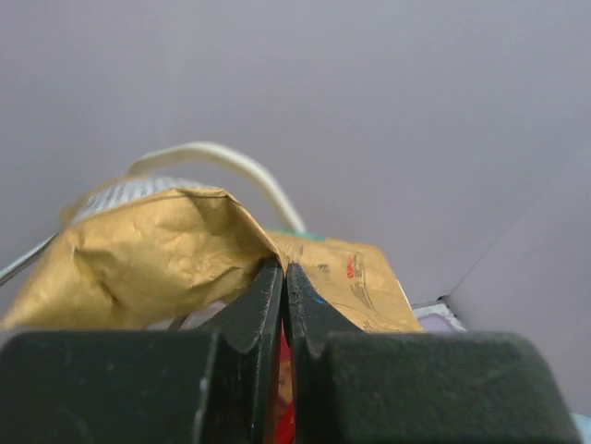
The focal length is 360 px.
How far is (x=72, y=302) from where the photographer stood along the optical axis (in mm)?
116

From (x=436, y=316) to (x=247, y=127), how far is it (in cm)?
73.9

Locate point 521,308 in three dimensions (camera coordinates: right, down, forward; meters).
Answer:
(0.548, 0.195, 0.842)

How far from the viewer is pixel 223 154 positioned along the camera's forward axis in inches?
12.24

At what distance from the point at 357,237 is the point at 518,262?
485 mm

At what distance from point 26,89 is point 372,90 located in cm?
35.3

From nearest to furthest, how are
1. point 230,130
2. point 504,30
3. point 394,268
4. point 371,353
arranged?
point 371,353, point 230,130, point 504,30, point 394,268

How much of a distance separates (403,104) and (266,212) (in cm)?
22.9

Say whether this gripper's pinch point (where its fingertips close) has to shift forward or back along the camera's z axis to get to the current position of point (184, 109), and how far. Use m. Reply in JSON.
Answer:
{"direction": "forward", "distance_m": 0.207}

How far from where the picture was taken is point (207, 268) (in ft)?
0.443

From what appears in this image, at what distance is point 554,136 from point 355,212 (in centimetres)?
44.1

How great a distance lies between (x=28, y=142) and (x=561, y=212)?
0.943 meters

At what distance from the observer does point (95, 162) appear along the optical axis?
35.3cm

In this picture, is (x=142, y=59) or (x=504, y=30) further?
(x=504, y=30)

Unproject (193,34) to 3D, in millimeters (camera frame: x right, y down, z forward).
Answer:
(-84, -169, 318)

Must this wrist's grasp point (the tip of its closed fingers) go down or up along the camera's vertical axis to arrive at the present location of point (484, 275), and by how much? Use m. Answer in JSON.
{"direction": "down", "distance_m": 0.109}

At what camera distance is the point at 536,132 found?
0.649m

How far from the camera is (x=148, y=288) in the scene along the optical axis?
0.126m

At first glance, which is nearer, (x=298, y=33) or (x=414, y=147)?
(x=298, y=33)

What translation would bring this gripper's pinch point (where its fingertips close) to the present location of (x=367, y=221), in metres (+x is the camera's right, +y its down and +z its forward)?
(0.135, -0.024, 0.460)

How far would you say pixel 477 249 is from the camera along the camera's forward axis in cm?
88.2

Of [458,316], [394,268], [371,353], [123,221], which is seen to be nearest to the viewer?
[371,353]

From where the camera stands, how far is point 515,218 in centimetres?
85.5

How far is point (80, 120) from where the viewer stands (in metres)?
0.323

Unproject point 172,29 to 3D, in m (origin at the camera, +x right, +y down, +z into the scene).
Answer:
(-0.100, -0.169, 0.309)

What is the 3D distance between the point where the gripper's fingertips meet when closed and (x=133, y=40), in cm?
26.5

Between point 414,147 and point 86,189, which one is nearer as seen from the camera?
point 86,189
